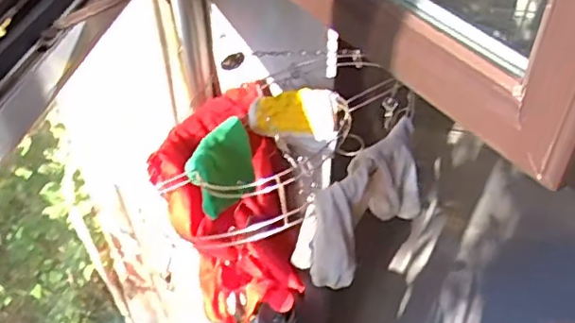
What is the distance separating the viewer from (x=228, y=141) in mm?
816

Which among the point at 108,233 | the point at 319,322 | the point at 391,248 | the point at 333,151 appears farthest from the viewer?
the point at 391,248

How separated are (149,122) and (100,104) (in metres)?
0.093

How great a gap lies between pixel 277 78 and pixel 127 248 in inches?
24.00

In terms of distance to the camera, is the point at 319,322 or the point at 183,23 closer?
the point at 183,23

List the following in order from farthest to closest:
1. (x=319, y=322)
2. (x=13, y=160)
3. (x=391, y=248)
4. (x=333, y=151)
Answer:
(x=391, y=248) > (x=319, y=322) > (x=13, y=160) > (x=333, y=151)

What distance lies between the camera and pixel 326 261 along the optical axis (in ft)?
2.002

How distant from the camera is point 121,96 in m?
1.001

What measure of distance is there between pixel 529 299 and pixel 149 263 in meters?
1.039

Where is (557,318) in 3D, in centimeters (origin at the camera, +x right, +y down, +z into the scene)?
(74.9, 43.7, 170.6)

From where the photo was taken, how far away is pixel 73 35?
536 millimetres

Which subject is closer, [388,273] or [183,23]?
[183,23]

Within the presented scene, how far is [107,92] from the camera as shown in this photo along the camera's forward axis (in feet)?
3.318

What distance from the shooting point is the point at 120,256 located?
4.431 ft

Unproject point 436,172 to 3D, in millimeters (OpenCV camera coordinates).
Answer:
(536, 39, 2213)

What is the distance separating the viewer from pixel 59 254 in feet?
5.723

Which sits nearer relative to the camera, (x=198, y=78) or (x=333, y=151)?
(x=333, y=151)

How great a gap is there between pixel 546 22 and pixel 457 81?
0.242 ft

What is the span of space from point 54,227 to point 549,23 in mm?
1460

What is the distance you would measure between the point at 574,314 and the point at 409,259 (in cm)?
47.1

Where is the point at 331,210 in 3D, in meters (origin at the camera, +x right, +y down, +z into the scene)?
(0.042, 0.047, 0.592)

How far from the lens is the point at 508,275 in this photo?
1.683m

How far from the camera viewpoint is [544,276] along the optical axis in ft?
5.518
